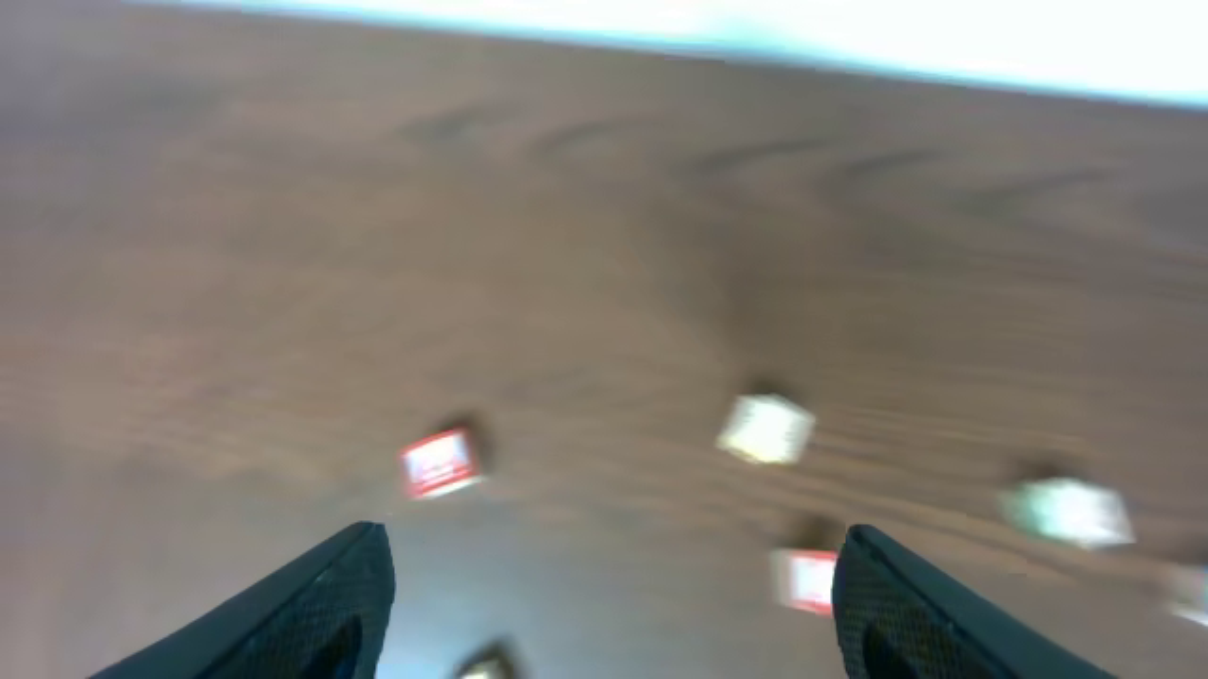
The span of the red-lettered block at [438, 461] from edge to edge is 0.03 m.
